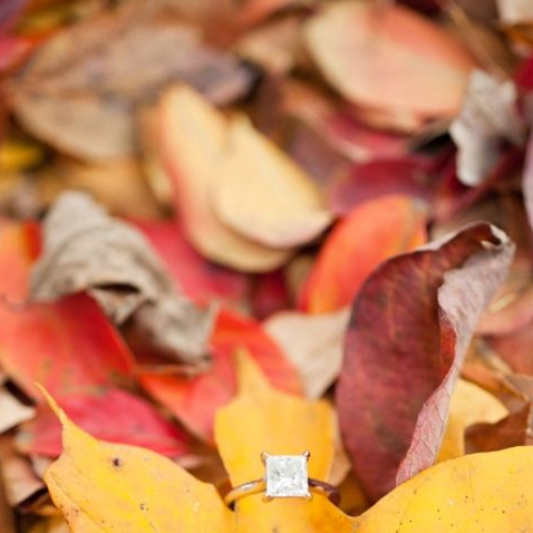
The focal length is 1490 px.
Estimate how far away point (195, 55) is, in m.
0.364
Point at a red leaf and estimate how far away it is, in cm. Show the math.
Pixel: (413, 350)
Endpoints: (361, 482), (471, 225)
Size in the image = √((471 - 361)² + (482 - 225)²) = 280 px
True size ≈ 5.2 cm
Distance = focal length × true size / size in the image = 1490 × 5.2 / 280 = 27.7 cm
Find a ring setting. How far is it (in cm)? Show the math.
Pixel: (284, 481)
Endpoints: (229, 492), (336, 487)
Size in the image = √((336 - 229)² + (492 - 487)²) = 107 px
True size ≈ 1.9 cm
Distance = focal length × true size / size in the image = 1490 × 1.9 / 107 = 26.5 cm
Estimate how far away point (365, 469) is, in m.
0.282
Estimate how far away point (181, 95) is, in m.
0.350
